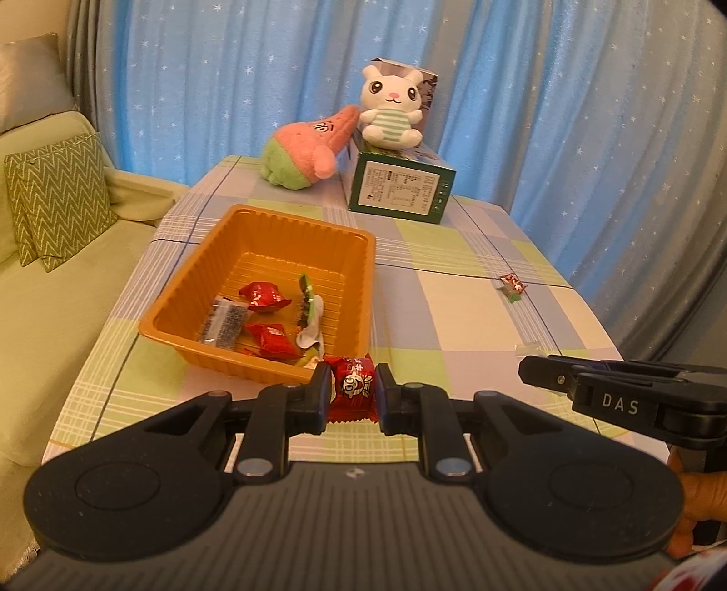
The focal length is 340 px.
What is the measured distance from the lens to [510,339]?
1.520 ft

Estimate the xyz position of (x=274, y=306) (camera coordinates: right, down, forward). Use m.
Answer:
(-0.092, 0.022, 0.381)

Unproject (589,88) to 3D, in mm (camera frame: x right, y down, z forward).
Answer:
(697, -589, 693)

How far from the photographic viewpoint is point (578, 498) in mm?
43

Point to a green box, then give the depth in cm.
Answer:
(400, 188), 65.0 cm

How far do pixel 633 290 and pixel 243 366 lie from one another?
4.443 ft

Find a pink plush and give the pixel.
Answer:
[309,149]

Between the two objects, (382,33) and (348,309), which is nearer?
(348,309)

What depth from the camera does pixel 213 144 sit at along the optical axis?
1.041 meters

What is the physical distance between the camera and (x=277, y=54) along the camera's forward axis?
79.4cm

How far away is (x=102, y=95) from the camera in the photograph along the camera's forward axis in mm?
907

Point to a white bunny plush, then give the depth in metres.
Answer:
[393, 106], 0.588 metres

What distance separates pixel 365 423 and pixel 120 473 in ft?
0.953

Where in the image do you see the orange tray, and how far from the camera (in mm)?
[182,290], 324 mm

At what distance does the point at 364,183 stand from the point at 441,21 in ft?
1.699

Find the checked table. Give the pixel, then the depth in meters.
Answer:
[455,318], 0.475 meters

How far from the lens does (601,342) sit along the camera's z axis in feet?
1.638

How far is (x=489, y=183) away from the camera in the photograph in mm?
946

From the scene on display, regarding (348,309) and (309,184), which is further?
(309,184)

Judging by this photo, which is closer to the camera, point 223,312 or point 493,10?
point 223,312

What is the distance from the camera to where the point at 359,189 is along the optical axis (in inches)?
25.32

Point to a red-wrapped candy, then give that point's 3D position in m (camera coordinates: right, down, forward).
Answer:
(353, 387), at (0.000, 0.042, 0.137)

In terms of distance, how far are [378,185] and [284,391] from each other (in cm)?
59.5
